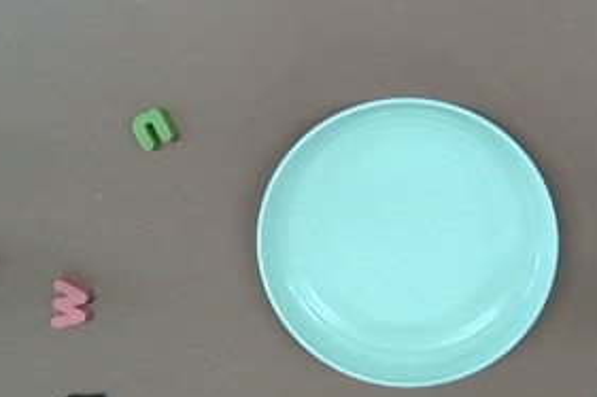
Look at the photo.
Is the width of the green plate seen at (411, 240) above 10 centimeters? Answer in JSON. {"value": true}
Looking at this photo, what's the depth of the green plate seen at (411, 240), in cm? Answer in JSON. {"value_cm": 56.1}
